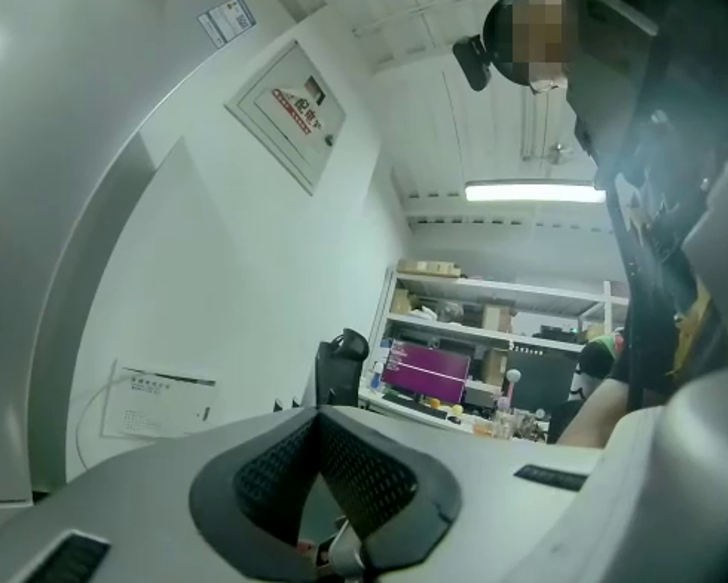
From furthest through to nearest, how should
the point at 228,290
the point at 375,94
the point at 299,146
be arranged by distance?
the point at 375,94, the point at 299,146, the point at 228,290

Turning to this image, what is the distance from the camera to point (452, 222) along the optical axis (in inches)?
115.19

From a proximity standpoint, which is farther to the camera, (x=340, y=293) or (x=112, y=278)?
(x=340, y=293)

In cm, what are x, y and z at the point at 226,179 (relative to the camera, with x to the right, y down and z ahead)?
(-38.9, -33.5, 53.7)

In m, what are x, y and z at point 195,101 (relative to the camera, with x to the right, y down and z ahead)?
(-0.438, -0.537, 0.398)

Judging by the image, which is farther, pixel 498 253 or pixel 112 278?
pixel 498 253

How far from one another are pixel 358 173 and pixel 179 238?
102.7 centimetres

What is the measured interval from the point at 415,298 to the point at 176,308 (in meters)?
2.078

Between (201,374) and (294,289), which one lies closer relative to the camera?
(201,374)

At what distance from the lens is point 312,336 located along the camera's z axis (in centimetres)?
101.2

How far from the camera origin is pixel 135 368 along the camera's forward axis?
36.4 centimetres

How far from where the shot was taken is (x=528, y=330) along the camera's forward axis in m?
2.178

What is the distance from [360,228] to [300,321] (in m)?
1.022

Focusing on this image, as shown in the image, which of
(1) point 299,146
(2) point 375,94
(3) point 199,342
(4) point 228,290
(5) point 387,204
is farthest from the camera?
(5) point 387,204

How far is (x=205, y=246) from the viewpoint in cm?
51.6

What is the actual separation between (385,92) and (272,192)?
1.458 meters

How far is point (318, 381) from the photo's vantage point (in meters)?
1.031

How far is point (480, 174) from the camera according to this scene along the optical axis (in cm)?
204.9

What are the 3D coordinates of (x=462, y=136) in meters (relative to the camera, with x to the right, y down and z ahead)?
(0.895, -1.320, 1.693)

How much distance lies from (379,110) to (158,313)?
177.8 cm

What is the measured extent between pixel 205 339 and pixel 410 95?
2.059 meters

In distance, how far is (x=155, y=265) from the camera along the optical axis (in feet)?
1.304

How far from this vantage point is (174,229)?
429mm
